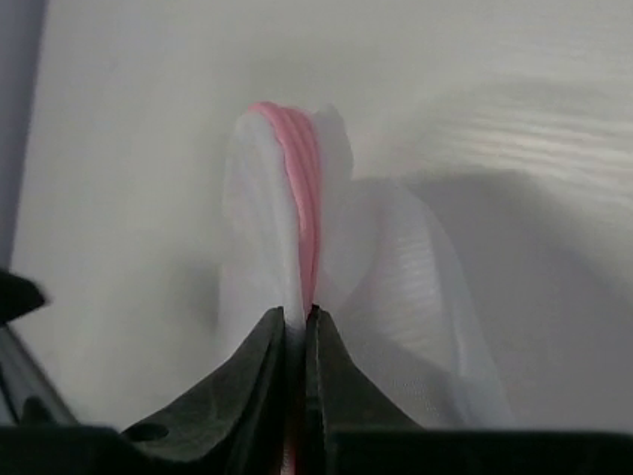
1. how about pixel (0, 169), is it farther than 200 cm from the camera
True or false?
False
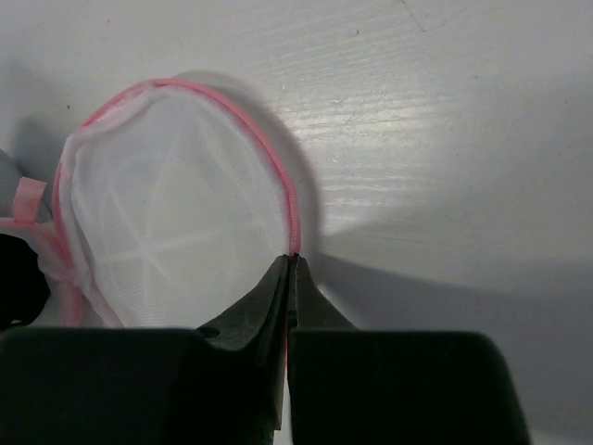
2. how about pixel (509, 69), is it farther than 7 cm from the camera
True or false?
True
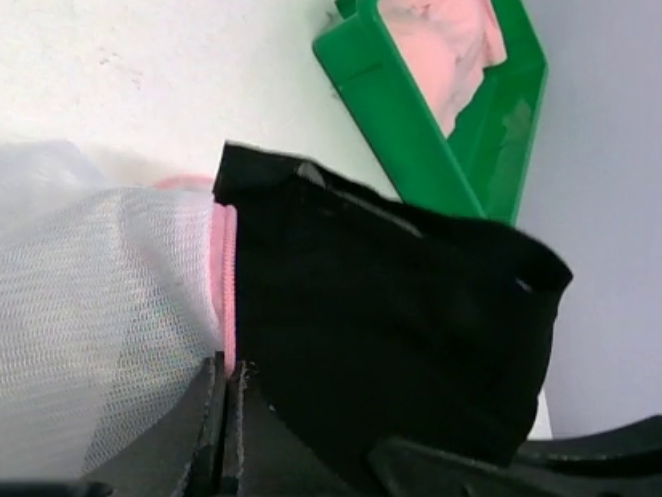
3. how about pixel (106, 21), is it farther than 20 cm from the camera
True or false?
True
